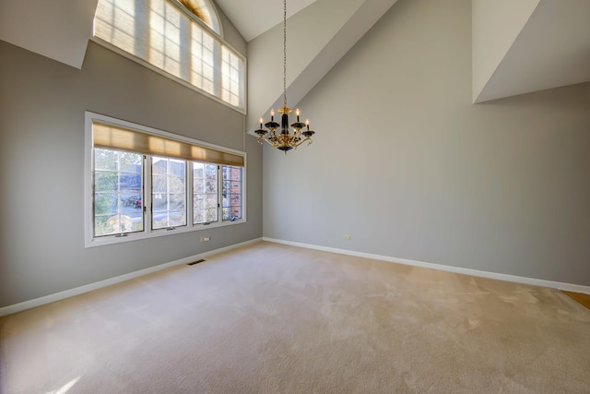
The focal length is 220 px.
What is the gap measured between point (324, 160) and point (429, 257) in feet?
9.55

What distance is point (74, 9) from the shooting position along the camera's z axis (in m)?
2.02

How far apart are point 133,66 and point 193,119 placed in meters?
1.16

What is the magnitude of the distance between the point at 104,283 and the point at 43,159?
71.5 inches

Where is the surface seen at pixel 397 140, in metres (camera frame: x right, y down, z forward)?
(2.04, -1.12, 4.29)

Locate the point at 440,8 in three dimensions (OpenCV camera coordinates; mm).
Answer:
(2618, -3391, 3893)

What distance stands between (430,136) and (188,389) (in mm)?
4801

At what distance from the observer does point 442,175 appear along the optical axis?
3.92 metres

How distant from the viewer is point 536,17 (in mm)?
1993

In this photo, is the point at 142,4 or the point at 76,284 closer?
the point at 76,284

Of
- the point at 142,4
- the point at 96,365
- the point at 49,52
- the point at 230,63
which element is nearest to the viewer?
the point at 96,365

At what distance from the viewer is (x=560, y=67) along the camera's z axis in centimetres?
269

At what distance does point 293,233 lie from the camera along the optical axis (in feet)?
18.4

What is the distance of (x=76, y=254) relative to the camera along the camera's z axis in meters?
2.89

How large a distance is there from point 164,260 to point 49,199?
1779 mm

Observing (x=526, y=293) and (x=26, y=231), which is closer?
(x=26, y=231)

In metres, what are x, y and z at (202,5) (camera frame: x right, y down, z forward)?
(-1.95, -4.04, 4.54)

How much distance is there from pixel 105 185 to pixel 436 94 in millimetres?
5699

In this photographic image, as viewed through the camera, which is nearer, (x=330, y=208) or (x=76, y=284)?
(x=76, y=284)

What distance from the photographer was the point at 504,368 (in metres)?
1.72

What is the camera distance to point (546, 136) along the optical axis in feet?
10.7

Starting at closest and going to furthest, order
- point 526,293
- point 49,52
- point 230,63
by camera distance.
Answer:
point 49,52, point 526,293, point 230,63

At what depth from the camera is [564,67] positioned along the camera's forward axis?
2.70 m
